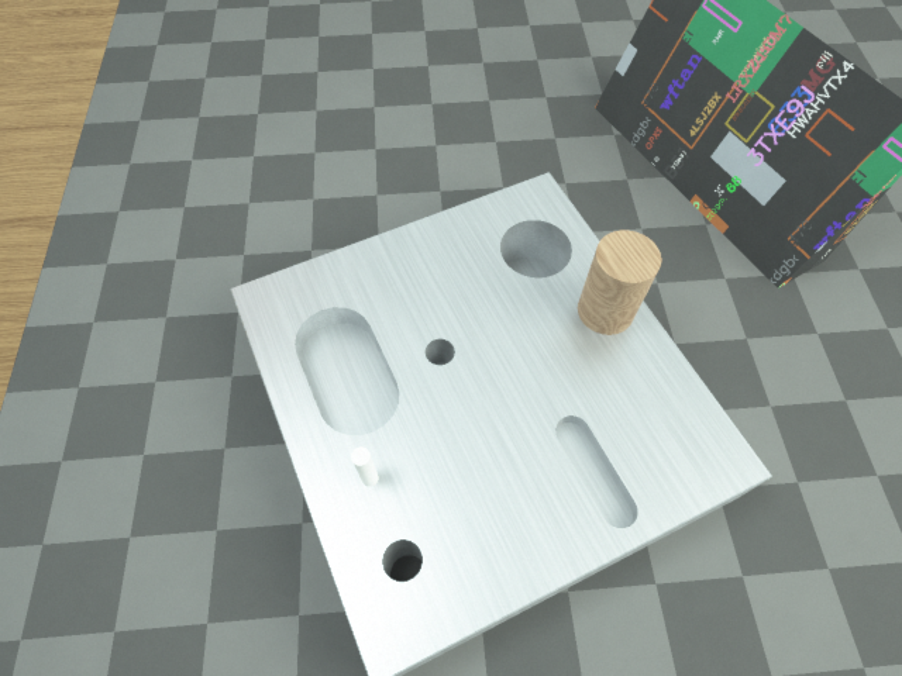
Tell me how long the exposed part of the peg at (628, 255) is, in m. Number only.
0.040
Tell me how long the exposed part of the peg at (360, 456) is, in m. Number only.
0.027
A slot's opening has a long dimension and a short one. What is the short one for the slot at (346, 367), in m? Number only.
0.033
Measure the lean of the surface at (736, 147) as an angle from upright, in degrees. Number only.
20
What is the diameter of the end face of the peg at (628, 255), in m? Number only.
0.025
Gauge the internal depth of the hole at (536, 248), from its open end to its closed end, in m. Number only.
0.030
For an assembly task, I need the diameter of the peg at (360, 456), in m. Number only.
0.006
